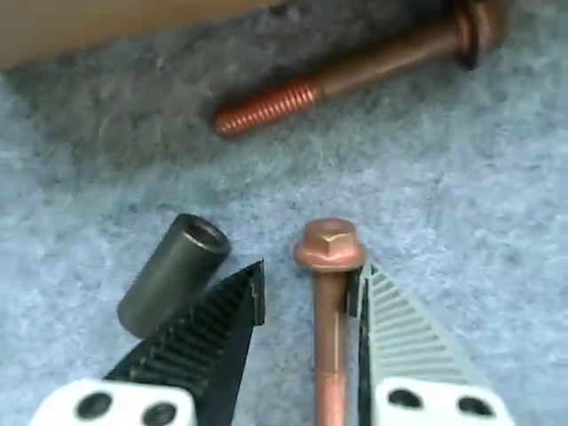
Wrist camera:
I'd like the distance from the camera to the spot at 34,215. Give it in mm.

118mm

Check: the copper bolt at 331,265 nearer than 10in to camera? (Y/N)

Y

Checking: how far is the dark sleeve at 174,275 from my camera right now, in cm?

10.7cm

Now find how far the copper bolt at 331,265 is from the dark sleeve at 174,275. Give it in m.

0.042m

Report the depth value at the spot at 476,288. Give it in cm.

12.1cm

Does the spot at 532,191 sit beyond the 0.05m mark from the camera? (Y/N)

Y

